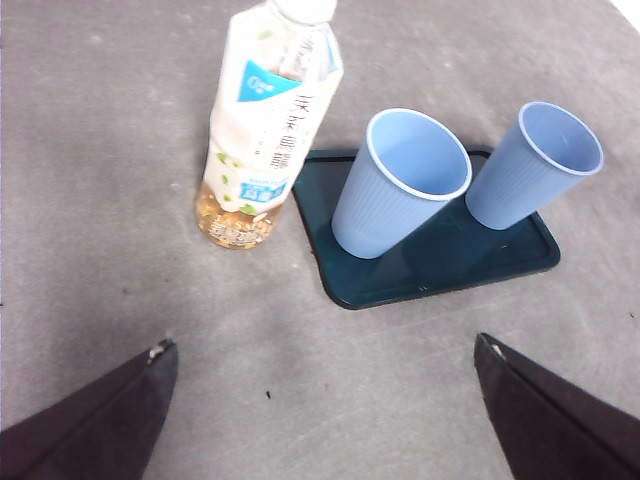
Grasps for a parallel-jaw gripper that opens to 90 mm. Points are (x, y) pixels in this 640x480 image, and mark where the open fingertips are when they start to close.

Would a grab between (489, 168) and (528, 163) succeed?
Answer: Yes

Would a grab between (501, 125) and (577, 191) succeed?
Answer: Yes

